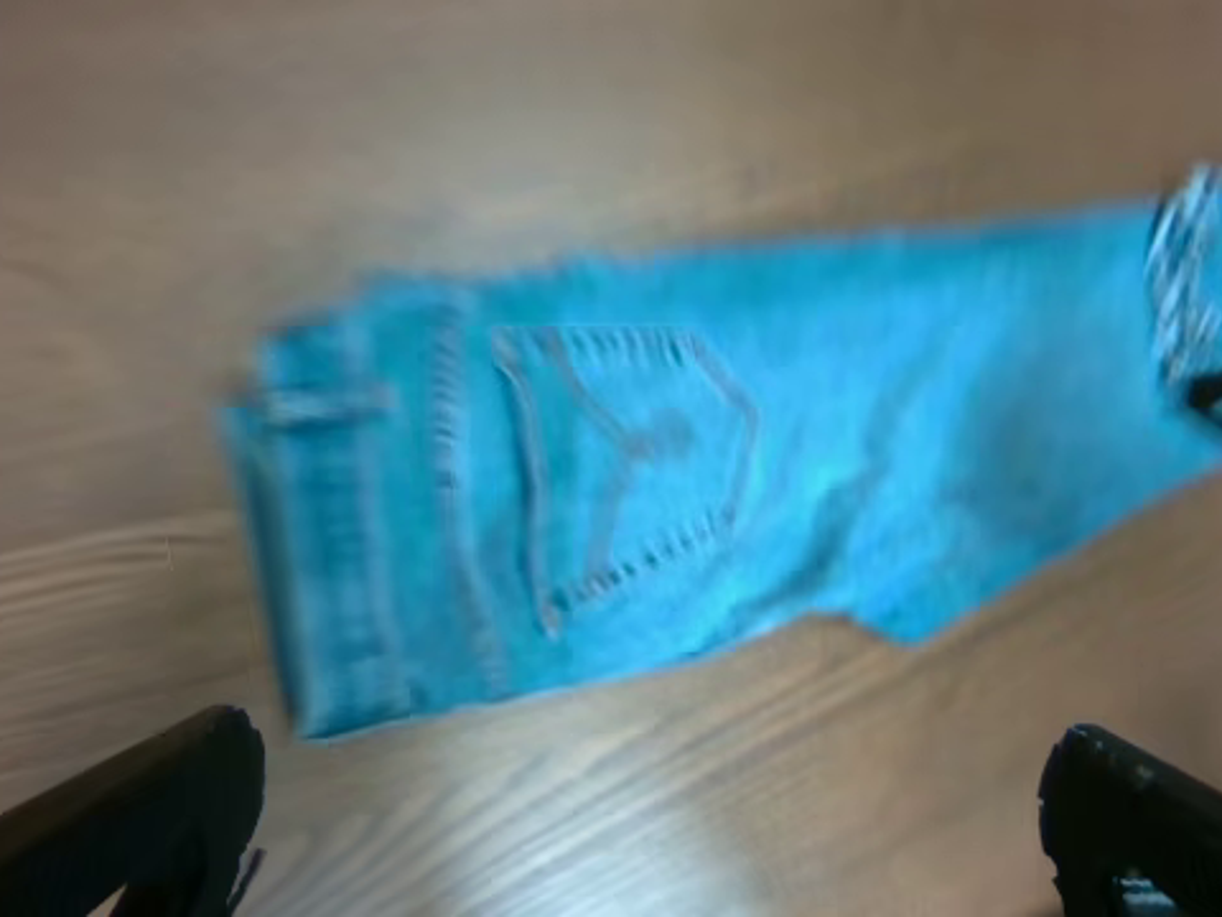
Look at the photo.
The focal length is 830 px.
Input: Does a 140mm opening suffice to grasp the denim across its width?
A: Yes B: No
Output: B
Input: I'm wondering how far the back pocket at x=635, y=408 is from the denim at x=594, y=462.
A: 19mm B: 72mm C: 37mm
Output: C
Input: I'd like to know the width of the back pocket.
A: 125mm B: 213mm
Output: A
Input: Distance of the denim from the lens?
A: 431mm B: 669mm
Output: A
